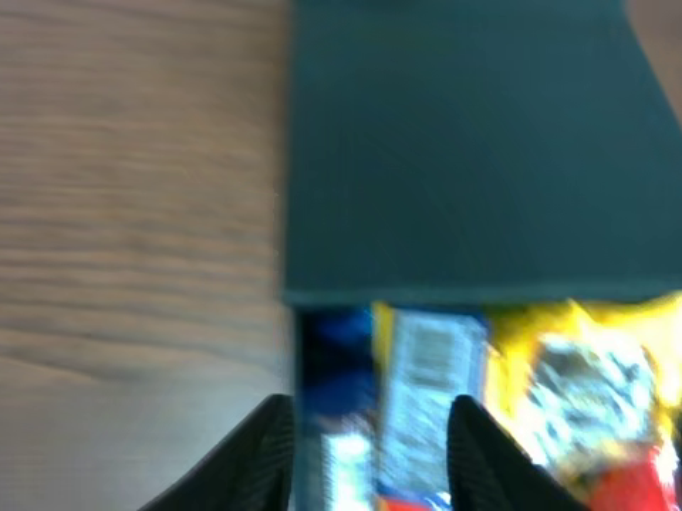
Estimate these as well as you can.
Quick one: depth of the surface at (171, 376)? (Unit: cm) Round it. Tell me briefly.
Roughly 25cm from the viewpoint.

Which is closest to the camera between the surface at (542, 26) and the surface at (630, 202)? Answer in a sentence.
The surface at (630, 202) is closer.

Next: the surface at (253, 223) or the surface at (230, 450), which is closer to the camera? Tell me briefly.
The surface at (230, 450), it seems.

